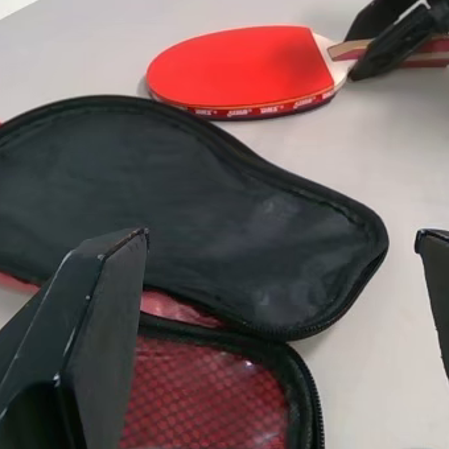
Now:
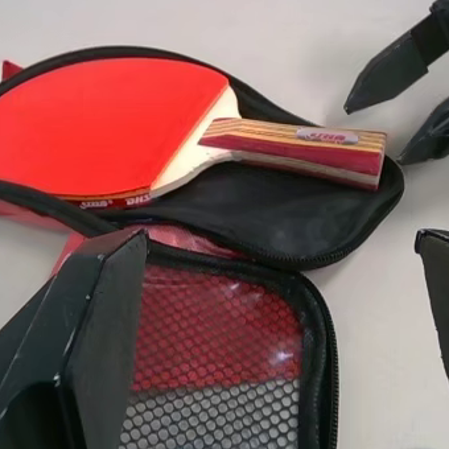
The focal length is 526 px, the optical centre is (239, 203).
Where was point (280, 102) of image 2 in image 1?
[262, 154]
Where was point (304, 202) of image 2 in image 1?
[288, 264]
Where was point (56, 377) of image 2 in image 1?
on the gripper
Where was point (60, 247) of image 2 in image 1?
hidden
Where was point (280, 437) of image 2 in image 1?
out of view
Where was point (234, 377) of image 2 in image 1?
out of view
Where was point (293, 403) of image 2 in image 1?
out of view
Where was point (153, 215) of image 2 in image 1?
hidden
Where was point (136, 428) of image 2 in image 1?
out of view
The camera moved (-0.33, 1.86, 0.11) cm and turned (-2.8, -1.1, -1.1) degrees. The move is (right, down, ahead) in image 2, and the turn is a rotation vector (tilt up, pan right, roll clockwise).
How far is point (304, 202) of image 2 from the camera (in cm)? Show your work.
Same point in image 1: (288, 264)
Lens distortion: small
With the camera's turn undone = (288, 264) rotated by (2.8, 1.1, 1.1) degrees = (297, 239)
Parallax in y = 239 − 202 = 37 px
Pixels from centre = 239 − 203 = 36 px
Depth = (focal length × move down − pixels from centre × move ahead) / parallax = (526 × 1.86 − 36 × 0.11) / 37 = (978.36 − 3.96) / 37 = 974.4 / 37 = 26.3 cm
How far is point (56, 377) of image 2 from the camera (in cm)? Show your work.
Same point in image 1: it moves with the camera, so can't triangulate
Estimated depth ≈ 6.0 cm
